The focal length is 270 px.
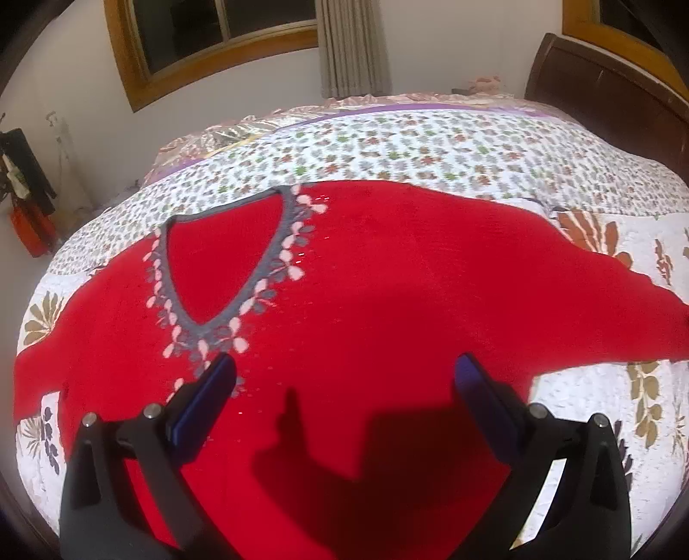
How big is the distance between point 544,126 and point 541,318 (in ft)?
0.964

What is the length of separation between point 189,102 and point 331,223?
1.914m

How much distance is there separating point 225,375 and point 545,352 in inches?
7.83

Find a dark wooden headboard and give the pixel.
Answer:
[603, 94]

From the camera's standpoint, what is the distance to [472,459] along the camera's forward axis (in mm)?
121

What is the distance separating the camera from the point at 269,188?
254 millimetres

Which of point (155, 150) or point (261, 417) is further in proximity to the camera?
point (155, 150)

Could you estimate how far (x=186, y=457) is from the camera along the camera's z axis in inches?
2.30

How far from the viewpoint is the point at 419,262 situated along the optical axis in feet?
0.629

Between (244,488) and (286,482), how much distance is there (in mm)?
33

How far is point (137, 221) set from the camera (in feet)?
0.961

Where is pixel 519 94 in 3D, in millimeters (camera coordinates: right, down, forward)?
(1100, -1201, 1068)

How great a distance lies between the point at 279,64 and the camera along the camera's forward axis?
1198mm

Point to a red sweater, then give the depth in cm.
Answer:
(387, 293), 18.5 cm

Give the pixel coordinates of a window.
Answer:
(215, 38)

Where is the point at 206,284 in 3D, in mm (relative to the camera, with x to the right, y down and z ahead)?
(-128, 1, 220)

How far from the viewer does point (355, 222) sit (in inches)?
8.60

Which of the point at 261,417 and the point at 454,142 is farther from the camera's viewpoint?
the point at 454,142

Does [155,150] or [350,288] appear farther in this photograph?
[155,150]

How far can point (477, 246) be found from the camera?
0.190 metres
